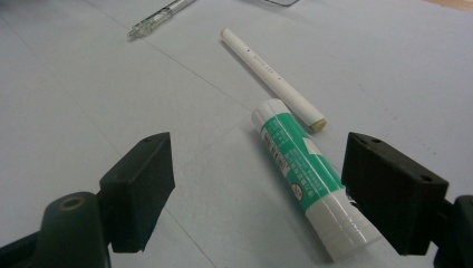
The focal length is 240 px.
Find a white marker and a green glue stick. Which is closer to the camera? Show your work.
White marker: pixel (309, 114), depth ~ 17.4 cm
Green glue stick: pixel (347, 231), depth ~ 11.1 cm
Depths: 11.1 < 17.4
Answer: green glue stick
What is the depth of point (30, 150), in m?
0.170
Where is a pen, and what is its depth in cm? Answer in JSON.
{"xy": [143, 27], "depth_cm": 26.2}
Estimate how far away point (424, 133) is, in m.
0.175
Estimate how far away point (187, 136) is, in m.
0.175
